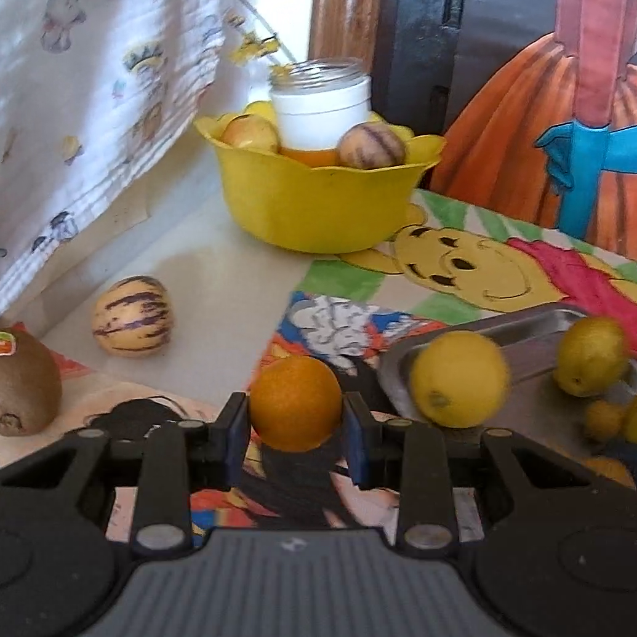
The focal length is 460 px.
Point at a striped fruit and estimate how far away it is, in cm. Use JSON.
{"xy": [131, 314], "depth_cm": 24.9}
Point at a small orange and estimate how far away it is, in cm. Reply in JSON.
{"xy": [295, 398], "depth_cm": 13.9}
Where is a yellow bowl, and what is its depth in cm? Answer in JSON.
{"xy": [295, 206], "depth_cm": 34.4}
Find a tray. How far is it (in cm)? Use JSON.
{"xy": [538, 409], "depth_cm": 25.8}
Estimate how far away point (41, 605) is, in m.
0.041
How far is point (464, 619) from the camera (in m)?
0.043
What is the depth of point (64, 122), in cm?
23.0
